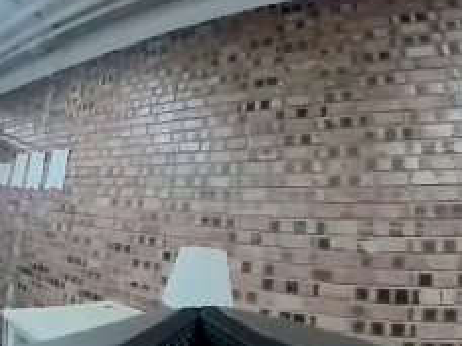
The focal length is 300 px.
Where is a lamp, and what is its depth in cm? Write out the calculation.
Position in the image: (199, 278)
Edge pixels: (169, 277), (229, 277)
Span in pixels = 229 - 169 = 60 px
Actual span ~ 17.8 cm
Depth = focal length * actual span / span in pixels = 300 * 17.8 / 60 = 89.0 cm
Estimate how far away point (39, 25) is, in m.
2.11
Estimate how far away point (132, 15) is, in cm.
219.3
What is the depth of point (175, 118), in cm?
164.1
